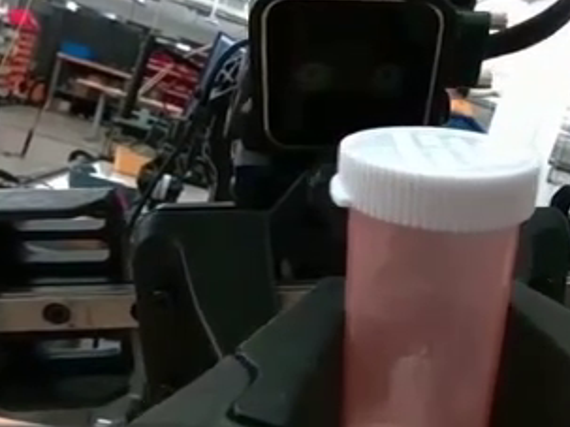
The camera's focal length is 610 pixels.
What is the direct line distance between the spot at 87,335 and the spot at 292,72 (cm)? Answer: About 9.2 cm.
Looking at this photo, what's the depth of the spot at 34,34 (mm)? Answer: It's about 5219 mm away.
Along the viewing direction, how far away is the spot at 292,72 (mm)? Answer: Its depth is about 166 mm.
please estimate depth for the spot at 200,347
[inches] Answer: 5.9 in from the camera.
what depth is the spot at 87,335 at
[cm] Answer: Its depth is about 17.9 cm.
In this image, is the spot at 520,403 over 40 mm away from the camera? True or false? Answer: True.
